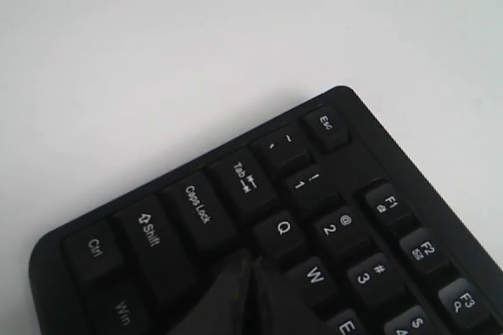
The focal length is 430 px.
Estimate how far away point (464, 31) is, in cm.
20.5
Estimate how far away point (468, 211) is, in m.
0.170
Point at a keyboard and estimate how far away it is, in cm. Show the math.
Pixel: (316, 191)
Edge pixels: (39, 240), (487, 255)
Size in pixels = √((487 - 39)² + (255 - 240)²) = 448 px
Actual size ≈ 15.2 cm
Distance from the camera = focal length × actual size / size in pixels = 430 × 15.2 / 448 = 14.6 cm
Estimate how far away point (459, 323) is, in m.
0.130
